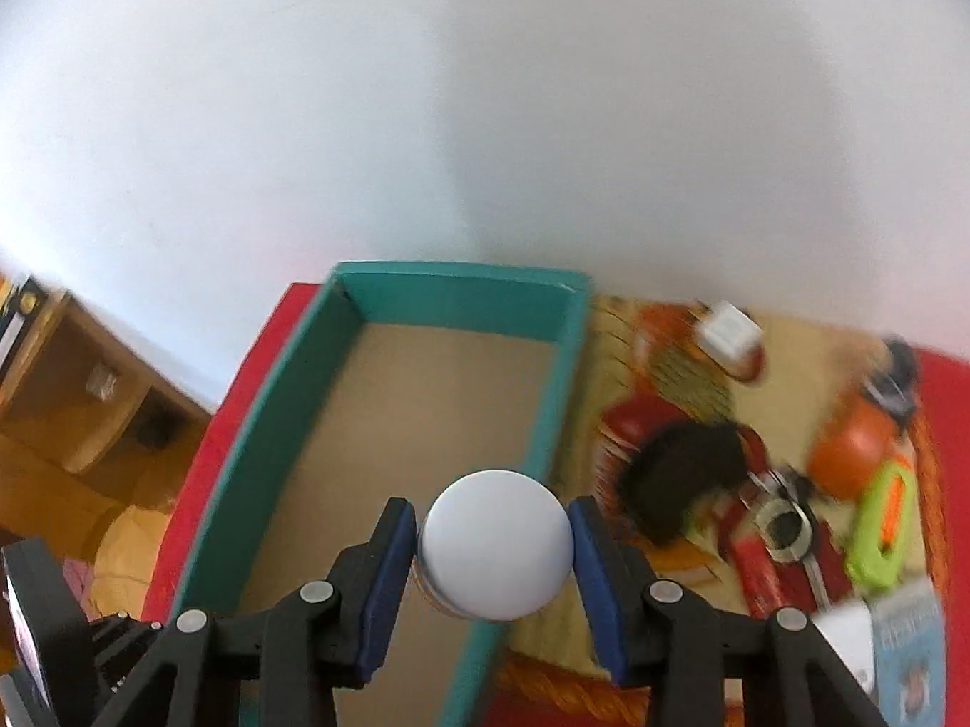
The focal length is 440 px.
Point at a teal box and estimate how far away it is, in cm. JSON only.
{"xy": [555, 409], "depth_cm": 20.7}
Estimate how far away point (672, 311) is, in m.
0.28
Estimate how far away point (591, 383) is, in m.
0.27
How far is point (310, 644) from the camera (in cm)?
6.3
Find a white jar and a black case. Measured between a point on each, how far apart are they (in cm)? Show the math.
White jar: pixel (496, 544), depth ≈ 10.1 cm
Black case: pixel (683, 480), depth ≈ 19.3 cm
Offset across the image ≈ 9.3 cm
Depth offset = 19.3 − 10.1 = 9.2 cm
Straight-line distance = √(offset across the image² + depth offset²) = √(9.3² + 9.2²) = 13.1 cm
